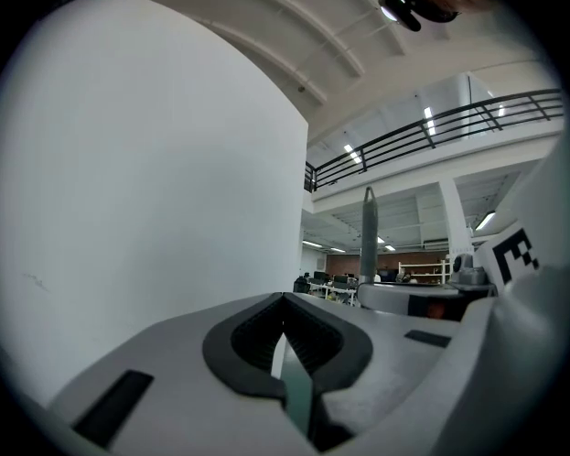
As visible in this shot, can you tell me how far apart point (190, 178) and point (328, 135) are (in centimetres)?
426.0

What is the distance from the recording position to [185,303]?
11.04 inches

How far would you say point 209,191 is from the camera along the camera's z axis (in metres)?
0.357

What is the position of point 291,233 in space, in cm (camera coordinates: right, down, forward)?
(2.5, 2.3, 53.2)

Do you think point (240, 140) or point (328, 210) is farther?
point (328, 210)

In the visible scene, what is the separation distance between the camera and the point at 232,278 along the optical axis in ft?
1.215

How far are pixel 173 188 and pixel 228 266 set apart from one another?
259mm

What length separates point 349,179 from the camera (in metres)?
2.256

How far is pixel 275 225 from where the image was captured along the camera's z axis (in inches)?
19.26

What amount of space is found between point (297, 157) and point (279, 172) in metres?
0.169

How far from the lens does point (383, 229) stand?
12.157ft

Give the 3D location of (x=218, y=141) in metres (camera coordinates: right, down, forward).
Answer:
(-0.217, -0.282, 0.380)

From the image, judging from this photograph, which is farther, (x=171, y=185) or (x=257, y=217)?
(x=257, y=217)

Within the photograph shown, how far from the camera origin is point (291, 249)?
1.713 feet

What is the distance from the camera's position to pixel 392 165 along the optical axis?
5.562 ft

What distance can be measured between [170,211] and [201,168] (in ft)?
0.496

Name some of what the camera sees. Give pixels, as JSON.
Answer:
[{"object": "handle", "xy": [368, 239]}]

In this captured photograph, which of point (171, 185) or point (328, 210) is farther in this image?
point (328, 210)
